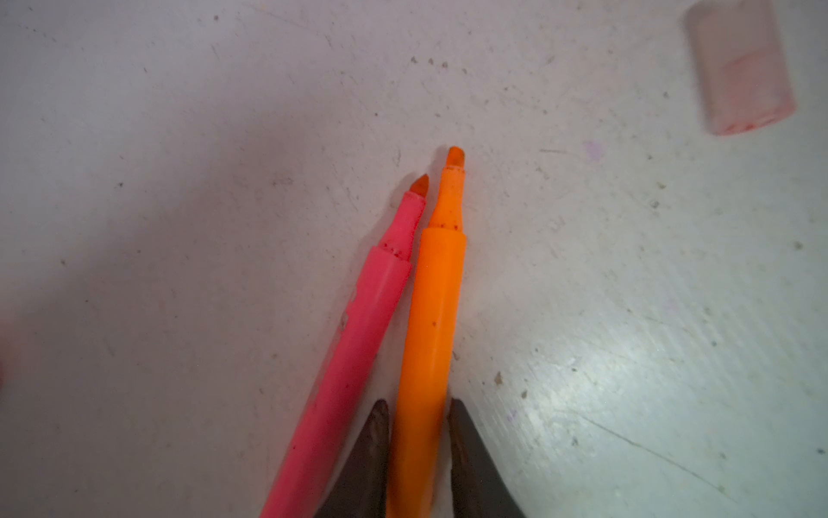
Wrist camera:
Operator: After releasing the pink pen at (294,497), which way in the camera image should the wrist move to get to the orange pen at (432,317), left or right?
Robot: right
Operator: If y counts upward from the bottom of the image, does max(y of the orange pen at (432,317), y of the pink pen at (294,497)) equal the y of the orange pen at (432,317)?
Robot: yes
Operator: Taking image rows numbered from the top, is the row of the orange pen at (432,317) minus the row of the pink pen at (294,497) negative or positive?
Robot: negative
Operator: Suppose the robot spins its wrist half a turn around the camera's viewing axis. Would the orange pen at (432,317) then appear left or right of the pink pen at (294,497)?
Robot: left
